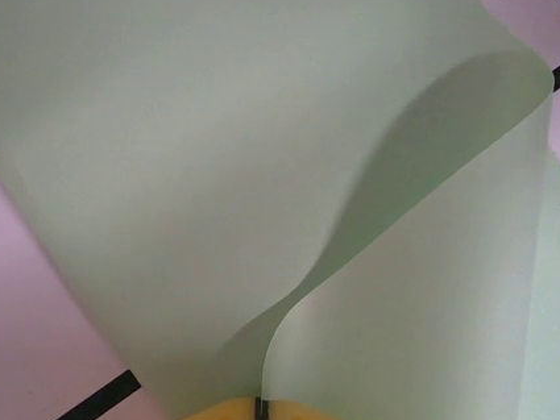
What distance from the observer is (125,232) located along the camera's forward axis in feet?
0.306

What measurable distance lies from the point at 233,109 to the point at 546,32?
0.231 ft

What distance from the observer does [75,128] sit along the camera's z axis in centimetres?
9.4

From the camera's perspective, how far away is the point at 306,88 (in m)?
0.104

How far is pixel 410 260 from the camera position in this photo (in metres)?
0.104

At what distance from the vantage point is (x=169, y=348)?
0.093 metres

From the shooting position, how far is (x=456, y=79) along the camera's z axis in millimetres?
110

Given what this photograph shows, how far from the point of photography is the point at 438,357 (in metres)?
0.103

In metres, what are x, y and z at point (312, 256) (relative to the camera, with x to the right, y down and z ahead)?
(0.006, 0.009, 0.100)

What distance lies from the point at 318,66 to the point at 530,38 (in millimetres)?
48

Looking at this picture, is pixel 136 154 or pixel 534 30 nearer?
pixel 136 154

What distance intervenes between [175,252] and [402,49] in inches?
2.41

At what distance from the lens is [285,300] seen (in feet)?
0.321

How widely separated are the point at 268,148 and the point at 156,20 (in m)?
0.032

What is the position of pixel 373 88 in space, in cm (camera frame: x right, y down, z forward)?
(1.9, -2.4, 10.6)

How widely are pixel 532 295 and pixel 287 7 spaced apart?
0.077m

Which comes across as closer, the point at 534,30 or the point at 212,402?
the point at 212,402

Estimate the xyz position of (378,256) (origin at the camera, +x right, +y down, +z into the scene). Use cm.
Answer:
(1.9, 0.9, 10.3)

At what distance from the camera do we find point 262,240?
3.87 inches

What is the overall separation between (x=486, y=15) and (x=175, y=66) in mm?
66
